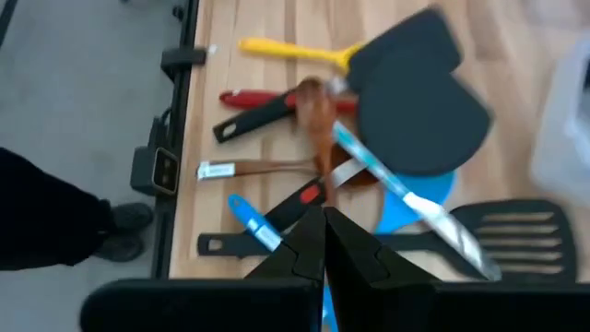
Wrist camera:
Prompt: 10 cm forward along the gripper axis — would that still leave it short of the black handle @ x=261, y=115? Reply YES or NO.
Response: YES.

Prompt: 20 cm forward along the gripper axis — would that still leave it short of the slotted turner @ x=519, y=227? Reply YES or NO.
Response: NO.

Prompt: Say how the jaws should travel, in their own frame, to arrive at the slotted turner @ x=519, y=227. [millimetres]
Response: 212 mm to the right; 104 mm down; 160 mm forward.

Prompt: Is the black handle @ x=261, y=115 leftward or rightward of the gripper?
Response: Left.

